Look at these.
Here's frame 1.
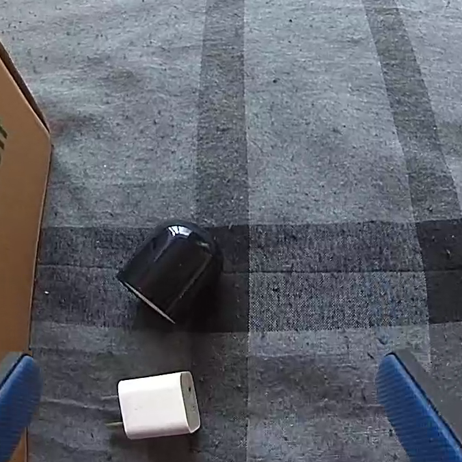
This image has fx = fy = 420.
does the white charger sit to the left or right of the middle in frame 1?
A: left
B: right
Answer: A
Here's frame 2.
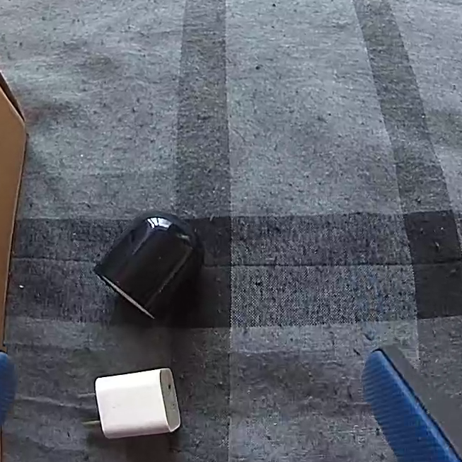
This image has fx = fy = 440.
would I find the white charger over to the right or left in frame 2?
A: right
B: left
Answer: B
